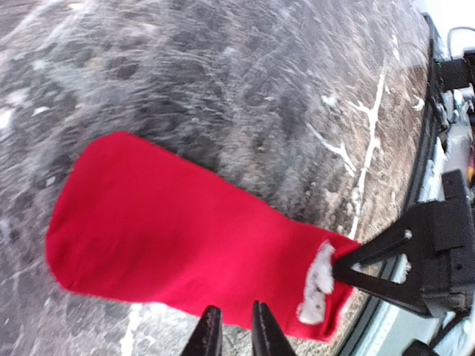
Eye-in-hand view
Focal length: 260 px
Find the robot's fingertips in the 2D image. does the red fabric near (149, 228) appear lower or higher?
higher
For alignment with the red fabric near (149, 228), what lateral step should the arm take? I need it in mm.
42 to the left
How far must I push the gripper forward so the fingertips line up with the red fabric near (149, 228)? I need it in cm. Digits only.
3.7
